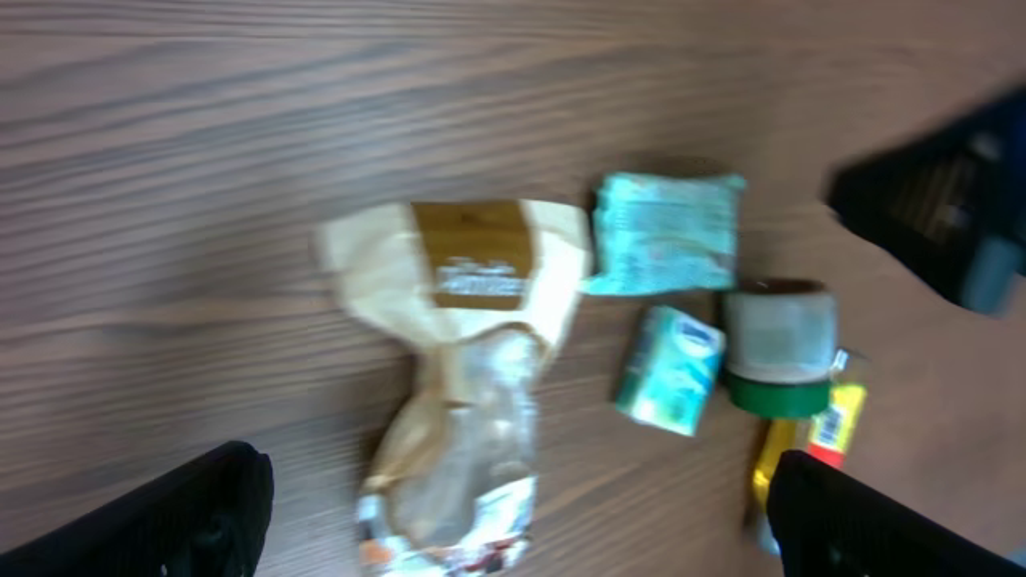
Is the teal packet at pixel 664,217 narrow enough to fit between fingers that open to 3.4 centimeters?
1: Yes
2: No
2: No

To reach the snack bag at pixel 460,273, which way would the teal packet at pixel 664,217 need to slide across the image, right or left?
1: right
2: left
2: left

